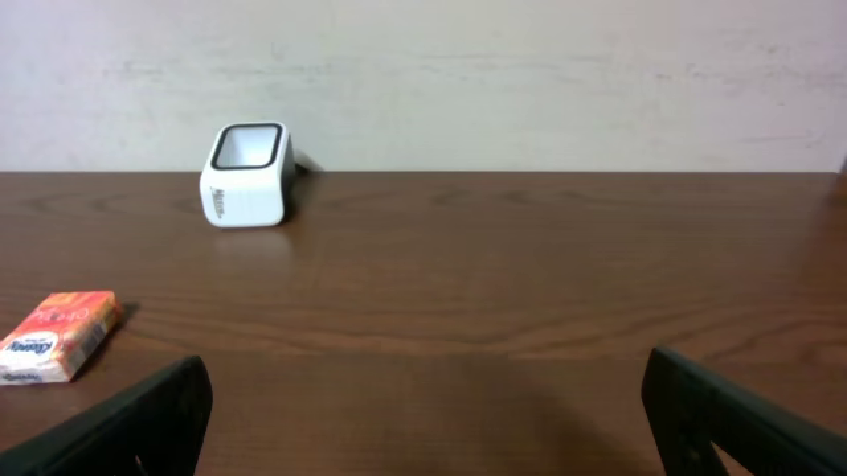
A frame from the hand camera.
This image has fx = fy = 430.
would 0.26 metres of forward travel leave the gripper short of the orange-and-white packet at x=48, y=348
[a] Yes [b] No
b

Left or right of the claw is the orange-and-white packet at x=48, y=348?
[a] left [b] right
a

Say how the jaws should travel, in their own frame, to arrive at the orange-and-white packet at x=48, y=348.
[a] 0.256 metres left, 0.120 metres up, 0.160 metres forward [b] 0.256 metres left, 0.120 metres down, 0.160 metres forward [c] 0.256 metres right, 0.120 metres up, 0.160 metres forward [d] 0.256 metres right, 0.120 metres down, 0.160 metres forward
b

